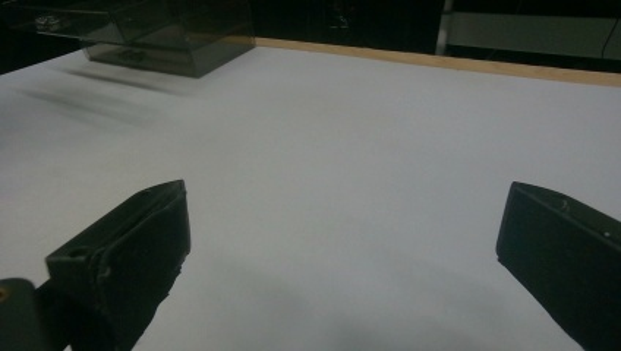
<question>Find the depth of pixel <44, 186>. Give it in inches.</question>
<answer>9.8 in</answer>
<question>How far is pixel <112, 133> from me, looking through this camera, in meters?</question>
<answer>0.305 m</answer>
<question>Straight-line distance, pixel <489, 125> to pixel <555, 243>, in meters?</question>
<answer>0.232 m</answer>
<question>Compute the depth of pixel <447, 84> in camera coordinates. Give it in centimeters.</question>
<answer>33.8 cm</answer>
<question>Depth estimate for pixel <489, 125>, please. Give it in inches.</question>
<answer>10.8 in</answer>
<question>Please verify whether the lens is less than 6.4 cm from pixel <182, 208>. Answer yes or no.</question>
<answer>No</answer>
